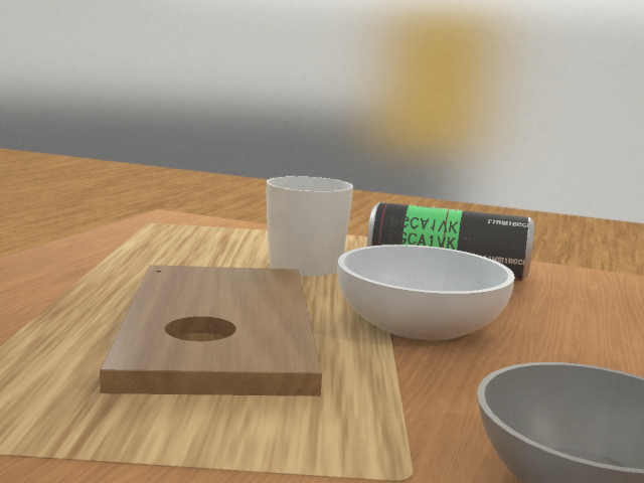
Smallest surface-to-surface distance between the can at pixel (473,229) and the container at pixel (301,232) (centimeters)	1.8 centimeters
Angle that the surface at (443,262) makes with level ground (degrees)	82°
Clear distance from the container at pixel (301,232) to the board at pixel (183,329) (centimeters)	2.5 centimeters
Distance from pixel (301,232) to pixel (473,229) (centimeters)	14.0 centimeters
